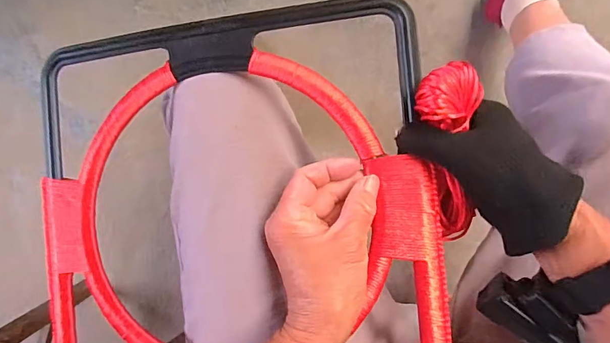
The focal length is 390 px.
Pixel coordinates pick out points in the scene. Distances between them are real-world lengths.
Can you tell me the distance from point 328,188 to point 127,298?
2.507 ft

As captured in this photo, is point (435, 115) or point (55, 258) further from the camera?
point (55, 258)

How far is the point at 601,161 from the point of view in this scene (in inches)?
15.58

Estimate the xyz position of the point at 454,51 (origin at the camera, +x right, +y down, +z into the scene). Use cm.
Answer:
(30.1, -24.2, 83.0)

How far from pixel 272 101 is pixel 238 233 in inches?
4.70

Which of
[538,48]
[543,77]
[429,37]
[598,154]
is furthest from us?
[429,37]

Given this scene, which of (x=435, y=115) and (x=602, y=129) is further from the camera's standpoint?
(x=602, y=129)

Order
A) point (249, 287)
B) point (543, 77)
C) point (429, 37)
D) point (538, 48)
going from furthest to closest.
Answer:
point (429, 37) > point (538, 48) > point (543, 77) > point (249, 287)

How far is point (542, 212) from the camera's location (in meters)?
0.261

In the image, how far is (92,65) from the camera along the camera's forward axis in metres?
0.904

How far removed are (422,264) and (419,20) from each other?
671mm

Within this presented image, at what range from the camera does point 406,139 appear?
0.301 metres

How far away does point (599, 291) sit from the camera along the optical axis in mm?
263

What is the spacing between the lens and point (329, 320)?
251 mm

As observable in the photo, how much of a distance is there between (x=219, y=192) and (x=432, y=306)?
0.191 m

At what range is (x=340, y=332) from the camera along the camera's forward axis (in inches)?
9.95

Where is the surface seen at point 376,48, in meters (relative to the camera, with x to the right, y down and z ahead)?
(0.148, -0.256, 0.843)

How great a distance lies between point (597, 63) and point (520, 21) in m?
0.209

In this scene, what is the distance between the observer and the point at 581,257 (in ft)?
0.875

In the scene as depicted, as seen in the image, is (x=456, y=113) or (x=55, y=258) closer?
(x=456, y=113)

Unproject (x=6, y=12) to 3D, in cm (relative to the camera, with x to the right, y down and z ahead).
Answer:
(-75.5, -39.9, 95.8)

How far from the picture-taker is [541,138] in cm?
47.9

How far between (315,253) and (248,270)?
0.224 feet
